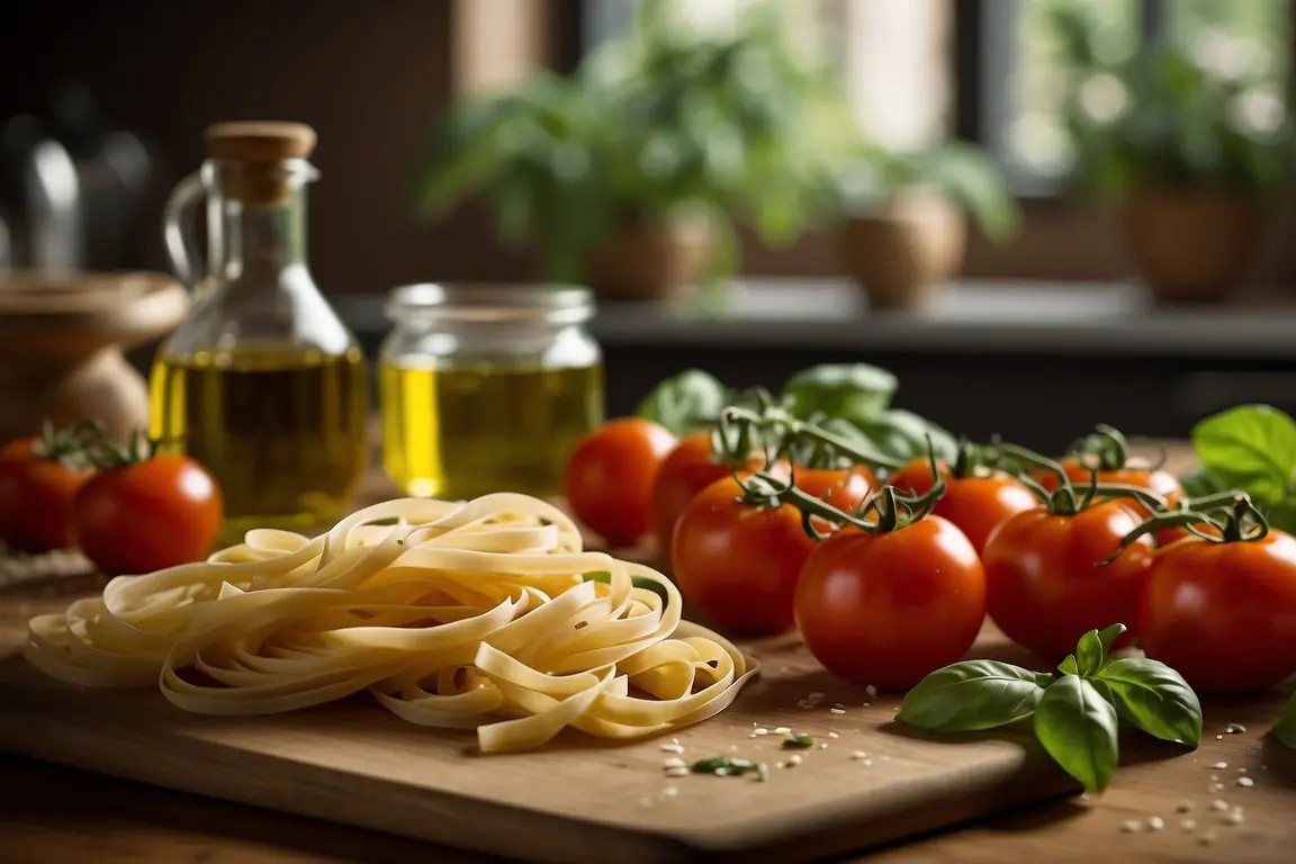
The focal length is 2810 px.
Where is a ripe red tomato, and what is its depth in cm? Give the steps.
Pixel: (892, 602)
Edges: (798, 628), (983, 578)
Size in pixels = sqrt((983 - 798)^2 + (628 - 578)^2) = 192 px
Real size ≈ 7.4 cm
Distance = focal length * real size / size in pixels = 2810 * 7.4 / 192 = 108.3 cm
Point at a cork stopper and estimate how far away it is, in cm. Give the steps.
Pixel: (259, 158)
Edges: (210, 158), (311, 152)
Size in pixels = sqrt((311 - 210)^2 + (158 - 152)^2) = 101 px
Real size ≈ 4.7 cm
Distance = focal length * real size / size in pixels = 2810 * 4.7 / 101 = 130.8 cm
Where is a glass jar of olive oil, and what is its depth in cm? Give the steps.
Pixel: (260, 342)
Edges: (236, 124), (281, 525)
Size in pixels = sqrt((281 - 236)^2 + (525 - 124)^2) = 404 px
Real size ≈ 18.9 cm
Distance = focal length * real size / size in pixels = 2810 * 18.9 / 404 = 131.5 cm
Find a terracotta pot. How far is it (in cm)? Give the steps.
Pixel: (1191, 241)
Edges: (1126, 233), (1259, 248)
Size in pixels = sqrt((1259 - 1126)^2 + (248 - 233)^2) = 134 px
Real size ≈ 12.1 cm
Distance = focal length * real size / size in pixels = 2810 * 12.1 / 134 = 253.7 cm
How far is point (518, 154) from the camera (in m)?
2.590
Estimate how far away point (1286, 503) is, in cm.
125.6
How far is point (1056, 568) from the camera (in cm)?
110.2
